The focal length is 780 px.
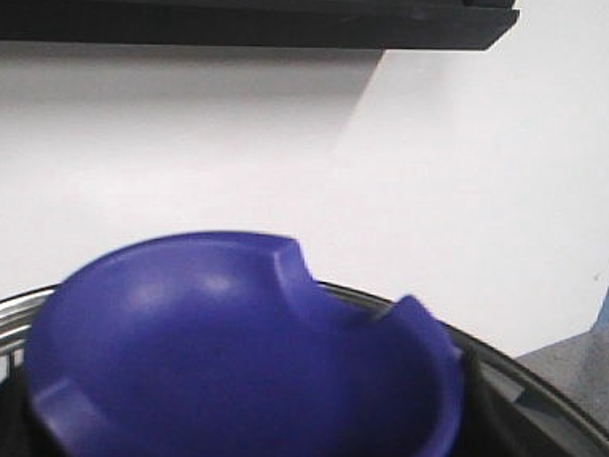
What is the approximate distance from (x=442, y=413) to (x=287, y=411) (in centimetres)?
2.4

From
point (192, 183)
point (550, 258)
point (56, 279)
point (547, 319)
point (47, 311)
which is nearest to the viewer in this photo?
point (47, 311)

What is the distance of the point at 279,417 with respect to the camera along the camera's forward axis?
0.117 m

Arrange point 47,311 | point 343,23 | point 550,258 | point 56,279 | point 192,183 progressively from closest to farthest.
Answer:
point 47,311, point 343,23, point 56,279, point 192,183, point 550,258

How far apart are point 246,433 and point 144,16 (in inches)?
7.73

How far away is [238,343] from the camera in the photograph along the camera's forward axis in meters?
0.126

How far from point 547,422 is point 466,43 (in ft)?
1.079

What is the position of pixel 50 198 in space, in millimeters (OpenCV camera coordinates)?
(-116, -14, 352)

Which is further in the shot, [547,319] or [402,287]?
[547,319]

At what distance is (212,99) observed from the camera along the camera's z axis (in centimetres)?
39.0

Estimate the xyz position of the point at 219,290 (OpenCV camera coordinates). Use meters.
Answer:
(-0.014, 0.010, 0.131)

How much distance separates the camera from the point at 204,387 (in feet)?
0.392

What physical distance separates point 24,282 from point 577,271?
21.10 inches

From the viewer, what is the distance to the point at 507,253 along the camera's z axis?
25.44 inches

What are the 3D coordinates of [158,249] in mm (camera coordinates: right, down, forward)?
(-24, 3, 129)

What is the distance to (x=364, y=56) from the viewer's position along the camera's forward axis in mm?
445

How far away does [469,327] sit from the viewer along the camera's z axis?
65.9 centimetres

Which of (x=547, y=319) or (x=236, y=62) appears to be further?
(x=547, y=319)

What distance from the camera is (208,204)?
417mm

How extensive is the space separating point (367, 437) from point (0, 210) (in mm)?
269

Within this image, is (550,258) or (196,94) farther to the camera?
(550,258)

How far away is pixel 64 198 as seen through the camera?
0.357m

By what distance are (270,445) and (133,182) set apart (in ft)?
0.925
